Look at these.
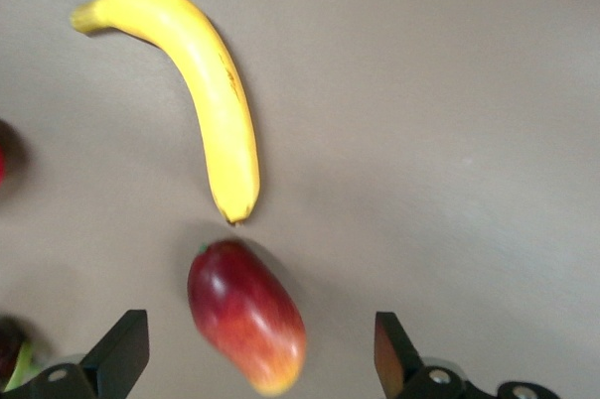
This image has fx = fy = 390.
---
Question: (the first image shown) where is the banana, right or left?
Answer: left

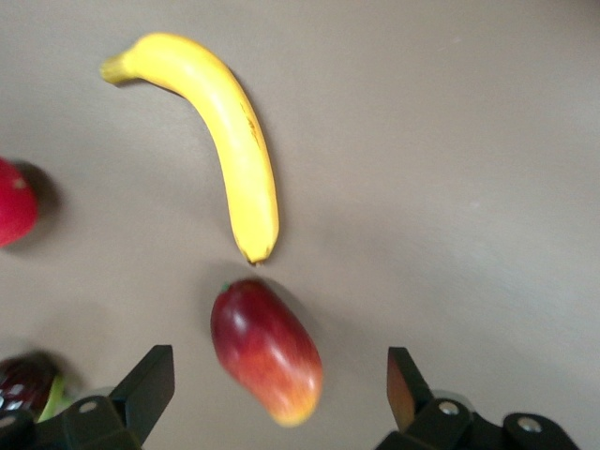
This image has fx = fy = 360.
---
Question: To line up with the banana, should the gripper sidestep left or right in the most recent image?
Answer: left

